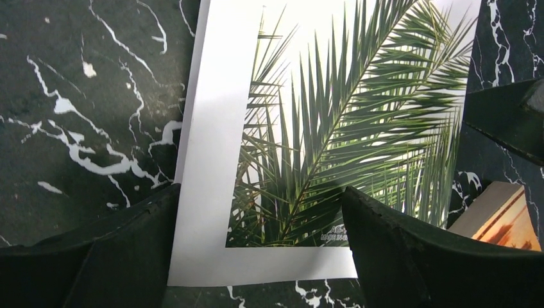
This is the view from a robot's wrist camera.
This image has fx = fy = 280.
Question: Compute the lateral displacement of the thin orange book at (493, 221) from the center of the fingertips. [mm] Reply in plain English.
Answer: The left/right displacement of the thin orange book at (493, 221) relative to the tool tip is 201 millimetres to the right.

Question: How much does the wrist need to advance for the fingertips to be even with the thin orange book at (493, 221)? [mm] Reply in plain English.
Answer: Ignoring sideways offset, the thin orange book at (493, 221) is ahead of the fingertips along the tool axis by 28 millimetres.

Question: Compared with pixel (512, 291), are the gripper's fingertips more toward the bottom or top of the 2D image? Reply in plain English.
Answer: The gripper's fingertips are closer to the top edge than pixel (512, 291).

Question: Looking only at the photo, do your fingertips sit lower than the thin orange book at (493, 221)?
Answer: No.

